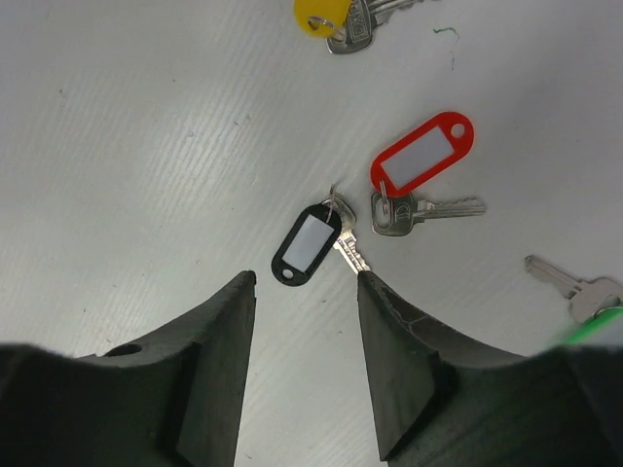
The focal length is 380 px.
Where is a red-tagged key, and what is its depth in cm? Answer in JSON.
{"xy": [442, 141], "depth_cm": 16.6}
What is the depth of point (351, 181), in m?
0.179
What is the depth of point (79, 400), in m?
0.039
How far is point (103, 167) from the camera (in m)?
0.192
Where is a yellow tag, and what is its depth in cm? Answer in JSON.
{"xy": [318, 17], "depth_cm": 15.4}
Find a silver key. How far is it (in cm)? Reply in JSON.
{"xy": [600, 294], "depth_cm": 18.1}
